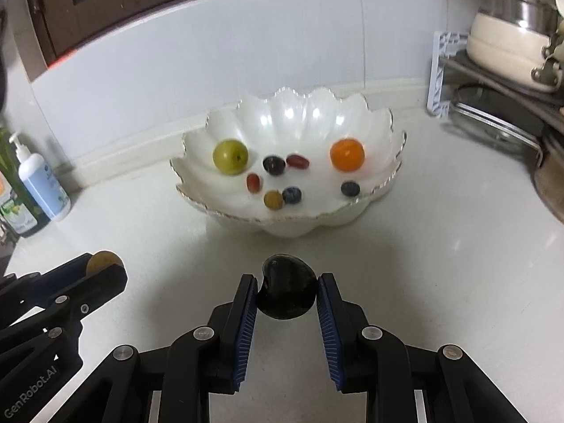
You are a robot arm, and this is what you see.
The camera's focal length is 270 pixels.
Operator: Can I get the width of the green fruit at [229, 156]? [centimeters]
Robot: Somewhere near 4.8 cm.
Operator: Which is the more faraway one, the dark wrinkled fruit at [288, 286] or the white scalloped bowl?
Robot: The white scalloped bowl is the farther one.
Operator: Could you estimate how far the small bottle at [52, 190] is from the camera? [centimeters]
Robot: Somewhere near 35.4 cm.
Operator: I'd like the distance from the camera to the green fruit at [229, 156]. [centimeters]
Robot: Looks like 34.7 cm.
